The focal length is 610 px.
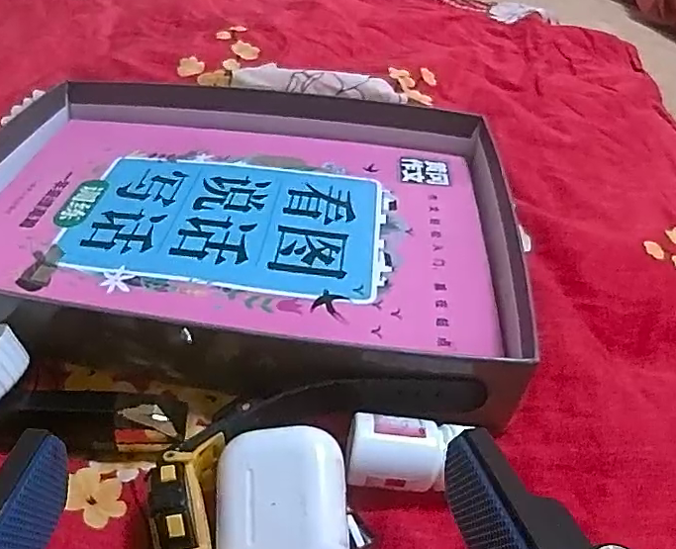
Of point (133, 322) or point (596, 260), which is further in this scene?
point (596, 260)

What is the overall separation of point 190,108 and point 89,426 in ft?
0.850

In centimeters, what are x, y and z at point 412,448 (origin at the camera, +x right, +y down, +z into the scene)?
(2.7, 6.0, 20.7)

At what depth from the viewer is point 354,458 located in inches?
8.06

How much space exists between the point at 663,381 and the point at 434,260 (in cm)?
13.3

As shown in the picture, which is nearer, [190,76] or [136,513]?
[136,513]

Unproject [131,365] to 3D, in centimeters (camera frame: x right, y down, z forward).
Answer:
(-8.4, 3.8, 23.9)

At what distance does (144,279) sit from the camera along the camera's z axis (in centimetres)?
28.0

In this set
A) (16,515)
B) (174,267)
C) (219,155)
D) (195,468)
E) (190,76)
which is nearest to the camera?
(16,515)

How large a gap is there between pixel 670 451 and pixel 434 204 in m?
0.192

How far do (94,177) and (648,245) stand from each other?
1.119 ft

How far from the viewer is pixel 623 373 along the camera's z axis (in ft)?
0.879

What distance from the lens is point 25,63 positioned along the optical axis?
1.584ft

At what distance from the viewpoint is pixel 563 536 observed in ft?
0.270

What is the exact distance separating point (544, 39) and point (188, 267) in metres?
0.498

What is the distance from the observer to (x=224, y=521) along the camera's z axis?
0.185m

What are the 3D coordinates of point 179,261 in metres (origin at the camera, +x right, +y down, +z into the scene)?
(-0.077, -0.006, 0.292)

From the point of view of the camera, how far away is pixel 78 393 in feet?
0.718

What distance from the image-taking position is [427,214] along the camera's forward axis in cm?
34.5

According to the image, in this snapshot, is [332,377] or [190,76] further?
[190,76]

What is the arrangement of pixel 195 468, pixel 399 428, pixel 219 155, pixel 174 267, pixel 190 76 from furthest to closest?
pixel 190 76
pixel 219 155
pixel 174 267
pixel 399 428
pixel 195 468

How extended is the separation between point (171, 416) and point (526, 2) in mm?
832

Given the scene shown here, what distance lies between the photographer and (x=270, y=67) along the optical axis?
0.492 m
